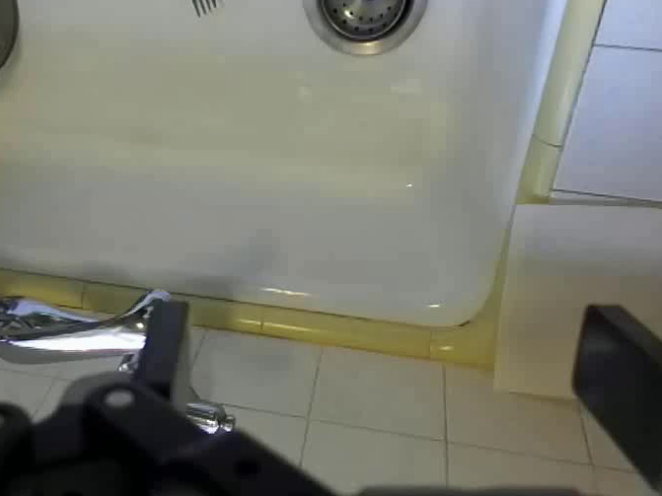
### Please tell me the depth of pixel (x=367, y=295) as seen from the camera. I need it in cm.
67.1cm

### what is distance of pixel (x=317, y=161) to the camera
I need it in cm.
74.4cm

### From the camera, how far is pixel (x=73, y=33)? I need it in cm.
69.8cm

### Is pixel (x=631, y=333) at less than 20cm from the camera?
yes

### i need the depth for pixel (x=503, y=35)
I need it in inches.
24.9in

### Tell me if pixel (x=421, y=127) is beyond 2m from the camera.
no

